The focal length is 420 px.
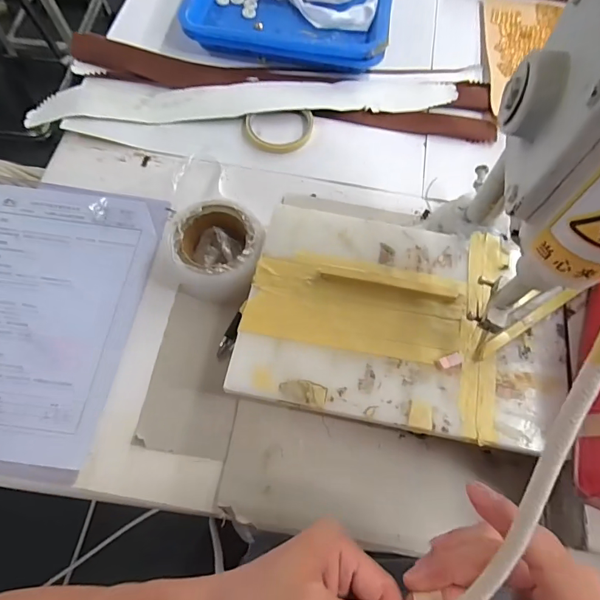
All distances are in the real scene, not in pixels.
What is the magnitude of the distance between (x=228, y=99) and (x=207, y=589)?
1.762 feet

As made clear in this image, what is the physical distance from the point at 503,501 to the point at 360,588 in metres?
0.098

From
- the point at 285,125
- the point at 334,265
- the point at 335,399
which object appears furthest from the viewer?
the point at 285,125

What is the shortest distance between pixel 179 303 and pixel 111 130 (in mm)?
260

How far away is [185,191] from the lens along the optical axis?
1.620 feet

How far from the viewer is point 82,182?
518 mm

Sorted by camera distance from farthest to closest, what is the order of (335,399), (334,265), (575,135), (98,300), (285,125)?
(285,125), (98,300), (334,265), (335,399), (575,135)

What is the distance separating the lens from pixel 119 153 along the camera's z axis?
1.744 ft

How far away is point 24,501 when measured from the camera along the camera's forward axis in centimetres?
115.5

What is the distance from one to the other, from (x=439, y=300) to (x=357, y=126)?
0.939ft

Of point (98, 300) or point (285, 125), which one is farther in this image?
point (285, 125)

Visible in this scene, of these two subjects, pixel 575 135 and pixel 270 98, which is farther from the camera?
pixel 270 98

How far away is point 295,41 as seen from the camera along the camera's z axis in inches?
23.13

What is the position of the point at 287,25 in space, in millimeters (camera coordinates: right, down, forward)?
(-17, -387, 594)

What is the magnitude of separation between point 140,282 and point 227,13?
1.390 feet

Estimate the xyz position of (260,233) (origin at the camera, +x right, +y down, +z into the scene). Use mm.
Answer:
(-41, -70, 441)

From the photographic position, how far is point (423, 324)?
384 millimetres

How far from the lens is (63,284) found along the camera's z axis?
461mm

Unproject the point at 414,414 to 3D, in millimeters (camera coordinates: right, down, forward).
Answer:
(99, 99, 356)

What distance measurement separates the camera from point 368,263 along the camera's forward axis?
40.8cm

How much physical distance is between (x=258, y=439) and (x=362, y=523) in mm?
121

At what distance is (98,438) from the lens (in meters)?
0.399

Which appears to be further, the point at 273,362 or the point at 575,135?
the point at 273,362
